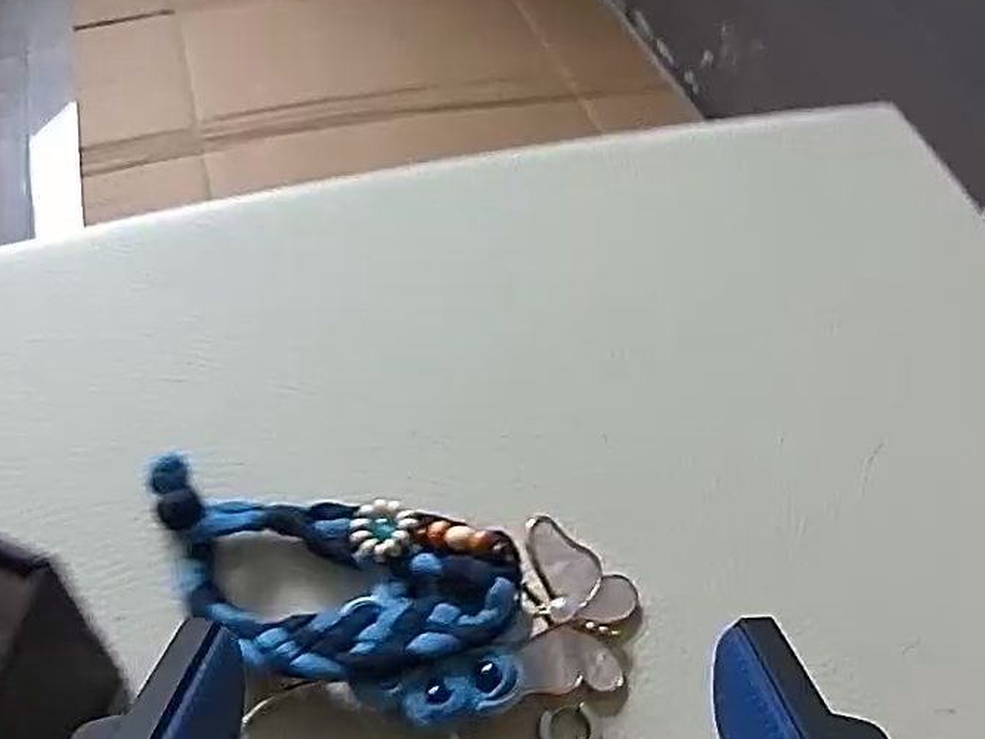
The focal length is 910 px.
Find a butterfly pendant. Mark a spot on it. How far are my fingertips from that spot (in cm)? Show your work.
Where the fingertips would meet: at (471, 631), depth ≈ 13.1 cm
Butterfly pendant: at (576, 605), depth ≈ 19.1 cm
Forward = object depth - fingertip depth = 19.1 - 13.1 = 6.0 cm
Right of the fingertips ≈ 2.2 cm
Down from the fingertips ≈ 1.0 cm
Total distance = sqrt(forward^2 + right^2 + down^2) = sqrt(6.0^2 + 2.2^2 + 1.0^2) = 6.5 cm
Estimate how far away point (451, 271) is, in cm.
24.4
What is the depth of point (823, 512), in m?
0.218
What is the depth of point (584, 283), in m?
0.248
